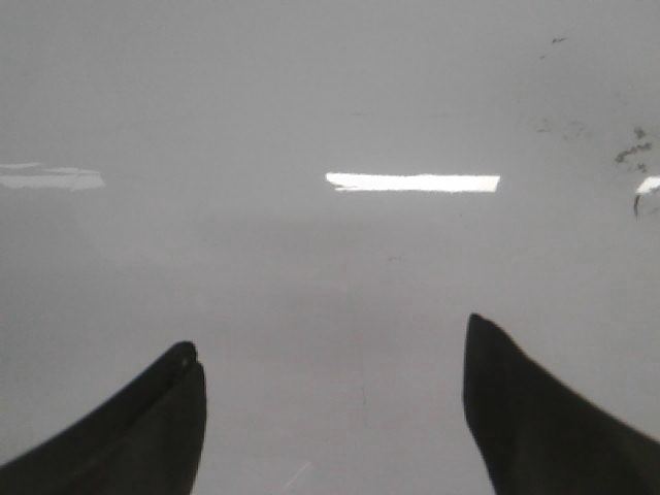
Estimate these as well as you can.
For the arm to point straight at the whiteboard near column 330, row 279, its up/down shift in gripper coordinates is 8 cm down.
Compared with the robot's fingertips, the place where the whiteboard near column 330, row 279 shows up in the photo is higher.
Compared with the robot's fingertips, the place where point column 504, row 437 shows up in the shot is lower.
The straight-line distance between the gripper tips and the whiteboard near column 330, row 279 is 24 cm.
